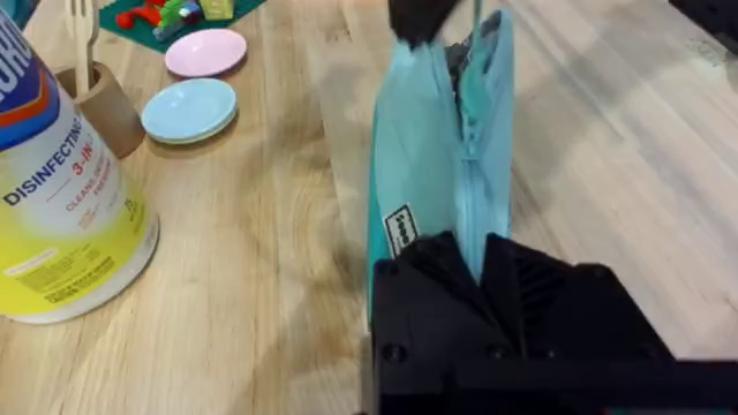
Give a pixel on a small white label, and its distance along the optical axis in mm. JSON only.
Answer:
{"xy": [403, 228], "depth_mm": 212}

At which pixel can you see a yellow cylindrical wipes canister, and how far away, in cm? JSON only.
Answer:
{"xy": [52, 196], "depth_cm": 20.5}

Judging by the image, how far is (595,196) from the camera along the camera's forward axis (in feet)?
0.966

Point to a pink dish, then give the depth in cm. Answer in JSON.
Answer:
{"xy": [205, 52], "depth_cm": 41.9}

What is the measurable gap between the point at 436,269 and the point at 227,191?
0.678ft

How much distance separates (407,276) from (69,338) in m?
0.222

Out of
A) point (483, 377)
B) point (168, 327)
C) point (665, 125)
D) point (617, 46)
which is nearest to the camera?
point (483, 377)

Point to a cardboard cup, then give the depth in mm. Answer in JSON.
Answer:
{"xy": [102, 102], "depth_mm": 311}

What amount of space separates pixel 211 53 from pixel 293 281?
0.275m

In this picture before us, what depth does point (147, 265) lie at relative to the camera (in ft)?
0.919

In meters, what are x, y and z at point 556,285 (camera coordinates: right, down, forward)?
(0.067, 0.026, 0.147)

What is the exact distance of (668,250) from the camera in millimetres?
266

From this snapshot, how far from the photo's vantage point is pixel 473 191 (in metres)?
0.185

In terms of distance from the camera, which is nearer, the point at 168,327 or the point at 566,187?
the point at 168,327

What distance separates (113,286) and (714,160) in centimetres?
42.3

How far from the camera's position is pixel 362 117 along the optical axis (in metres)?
0.358

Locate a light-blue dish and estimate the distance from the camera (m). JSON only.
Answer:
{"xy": [190, 110], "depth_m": 0.360}

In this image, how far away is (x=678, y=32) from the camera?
40.8 cm

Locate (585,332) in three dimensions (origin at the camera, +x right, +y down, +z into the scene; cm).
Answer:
(6.5, 3.6, 12.5)

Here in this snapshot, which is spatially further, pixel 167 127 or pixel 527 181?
pixel 167 127

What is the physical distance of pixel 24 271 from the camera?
0.704 feet

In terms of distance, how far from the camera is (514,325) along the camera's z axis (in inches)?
5.24
